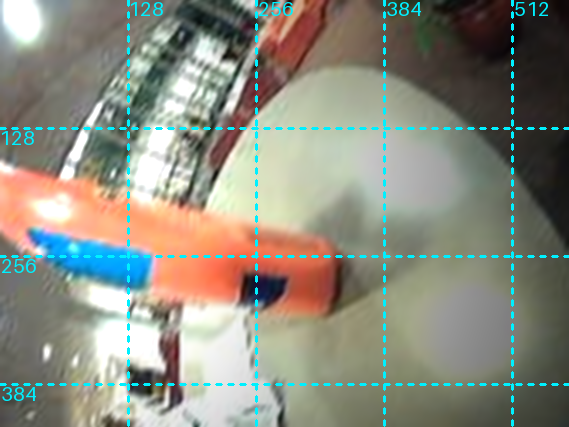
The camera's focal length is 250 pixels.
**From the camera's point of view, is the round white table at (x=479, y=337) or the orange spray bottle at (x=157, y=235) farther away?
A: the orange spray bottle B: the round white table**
A: the orange spray bottle

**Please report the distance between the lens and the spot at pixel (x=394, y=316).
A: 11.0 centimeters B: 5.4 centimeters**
A: 11.0 centimeters

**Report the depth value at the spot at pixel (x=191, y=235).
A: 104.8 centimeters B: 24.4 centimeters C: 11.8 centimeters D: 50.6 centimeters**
C: 11.8 centimeters

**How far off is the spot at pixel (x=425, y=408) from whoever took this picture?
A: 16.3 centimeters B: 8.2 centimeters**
B: 8.2 centimeters

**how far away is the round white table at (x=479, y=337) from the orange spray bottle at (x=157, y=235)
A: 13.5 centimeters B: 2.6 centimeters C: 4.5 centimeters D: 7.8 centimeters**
A: 13.5 centimeters

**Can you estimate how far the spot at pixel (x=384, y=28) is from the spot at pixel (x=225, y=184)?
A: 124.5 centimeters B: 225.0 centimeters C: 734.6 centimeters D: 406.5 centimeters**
B: 225.0 centimeters

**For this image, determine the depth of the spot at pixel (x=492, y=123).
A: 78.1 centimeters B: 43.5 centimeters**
A: 78.1 centimeters

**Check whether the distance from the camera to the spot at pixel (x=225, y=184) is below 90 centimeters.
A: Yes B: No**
A: Yes

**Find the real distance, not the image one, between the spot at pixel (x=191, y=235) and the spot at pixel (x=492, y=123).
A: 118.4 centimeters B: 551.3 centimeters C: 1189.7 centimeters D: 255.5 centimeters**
A: 118.4 centimeters

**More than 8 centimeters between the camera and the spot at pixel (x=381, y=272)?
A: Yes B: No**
A: Yes

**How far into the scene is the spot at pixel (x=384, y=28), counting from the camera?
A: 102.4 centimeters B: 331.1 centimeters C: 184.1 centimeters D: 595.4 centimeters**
C: 184.1 centimeters

